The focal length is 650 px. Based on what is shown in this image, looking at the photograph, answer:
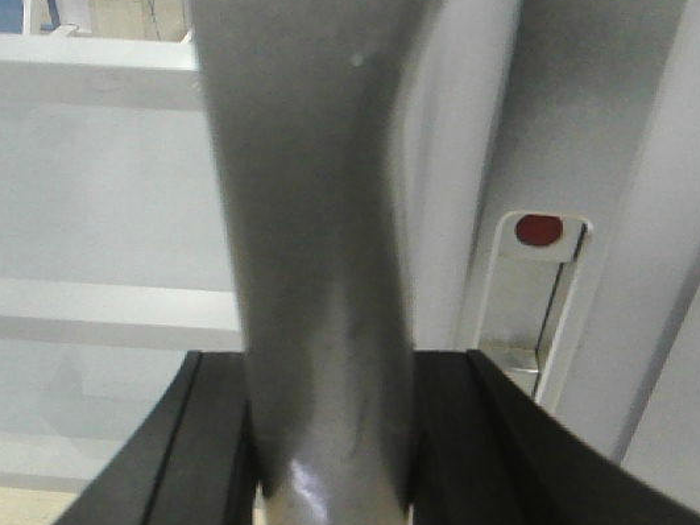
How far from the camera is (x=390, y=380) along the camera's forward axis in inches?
3.14

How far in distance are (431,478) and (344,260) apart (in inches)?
1.31

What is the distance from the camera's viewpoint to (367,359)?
7.6cm

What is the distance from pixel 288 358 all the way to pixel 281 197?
0.071 ft

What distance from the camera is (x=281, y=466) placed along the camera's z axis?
3.54 inches

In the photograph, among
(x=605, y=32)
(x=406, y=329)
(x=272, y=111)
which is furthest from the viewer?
(x=605, y=32)

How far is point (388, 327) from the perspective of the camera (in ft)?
0.243

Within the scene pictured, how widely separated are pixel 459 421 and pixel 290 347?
0.091ft

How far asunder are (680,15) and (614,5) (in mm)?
15

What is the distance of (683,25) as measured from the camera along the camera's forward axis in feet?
0.511

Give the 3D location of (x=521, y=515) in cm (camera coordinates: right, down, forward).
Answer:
(1.8, 2.7, 7.2)

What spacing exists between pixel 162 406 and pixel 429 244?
0.121m

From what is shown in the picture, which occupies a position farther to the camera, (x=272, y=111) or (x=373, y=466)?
(x=373, y=466)

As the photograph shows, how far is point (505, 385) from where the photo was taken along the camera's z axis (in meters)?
0.095

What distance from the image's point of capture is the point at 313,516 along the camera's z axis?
96 mm

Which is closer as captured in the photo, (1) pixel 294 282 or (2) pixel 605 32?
(1) pixel 294 282

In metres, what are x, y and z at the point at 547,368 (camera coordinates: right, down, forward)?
(0.061, 0.033, 0.207)

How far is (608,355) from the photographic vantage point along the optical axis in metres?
0.217

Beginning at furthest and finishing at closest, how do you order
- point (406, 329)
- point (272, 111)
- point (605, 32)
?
point (605, 32) → point (406, 329) → point (272, 111)

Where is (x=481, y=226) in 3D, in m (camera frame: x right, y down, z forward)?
(0.039, -0.011, 0.194)

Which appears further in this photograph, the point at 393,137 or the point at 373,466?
the point at 373,466

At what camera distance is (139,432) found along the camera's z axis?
85 millimetres
